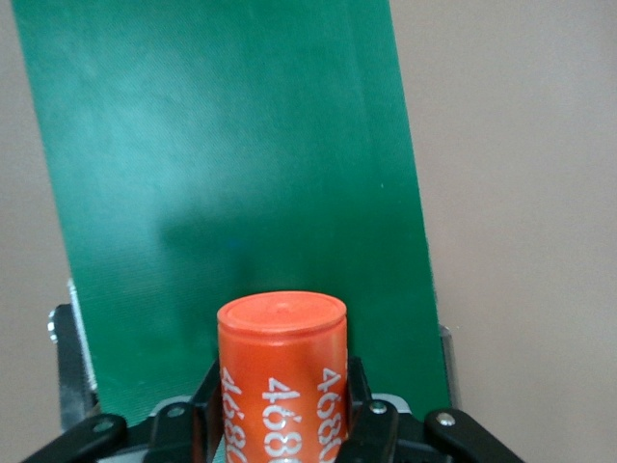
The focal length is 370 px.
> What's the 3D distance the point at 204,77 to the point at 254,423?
131 millimeters
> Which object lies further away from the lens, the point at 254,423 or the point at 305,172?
The point at 305,172
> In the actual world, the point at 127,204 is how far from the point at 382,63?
123 millimeters
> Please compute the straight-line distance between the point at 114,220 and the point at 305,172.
80 millimeters
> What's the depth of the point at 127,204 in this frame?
150 millimeters
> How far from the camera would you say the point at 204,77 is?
153 millimeters
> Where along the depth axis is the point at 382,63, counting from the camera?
163 millimeters
